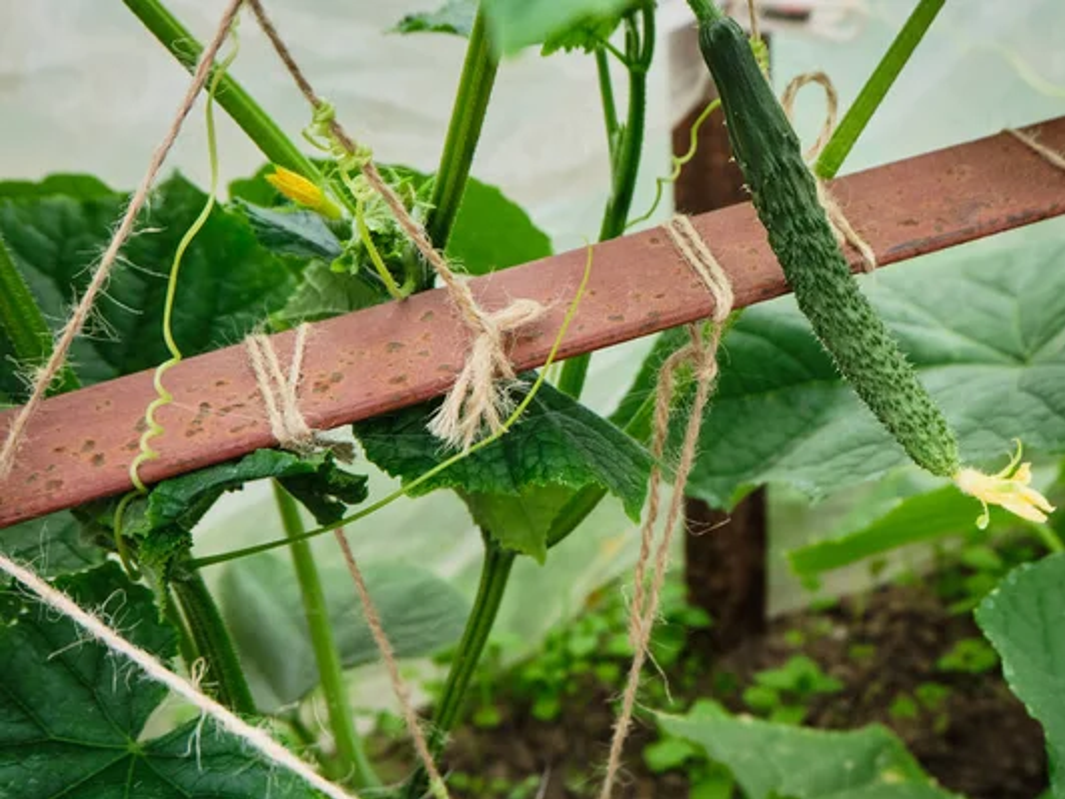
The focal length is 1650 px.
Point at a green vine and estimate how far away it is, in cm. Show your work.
Location: (169, 311)
Edge pixels: (125, 567), (233, 27)
Span in pixels = √((233 − 125)² + (567 − 27)²) = 551 px
True span ≈ 18.6 cm
Depth = focal length × true span ÷ span in pixels = 1650 × 18.6 ÷ 551 = 55.7 cm
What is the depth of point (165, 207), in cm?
70.8
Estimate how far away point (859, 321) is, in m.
0.56
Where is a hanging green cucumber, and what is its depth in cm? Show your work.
Location: (819, 253)
Edge pixels: (695, 5), (935, 473)
Span in pixels = √((935 − 695)² + (473 − 5)²) = 526 px
True span ≈ 17.7 cm
Depth = focal length × true span ÷ span in pixels = 1650 × 17.7 ÷ 526 = 55.5 cm
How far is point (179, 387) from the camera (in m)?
0.57
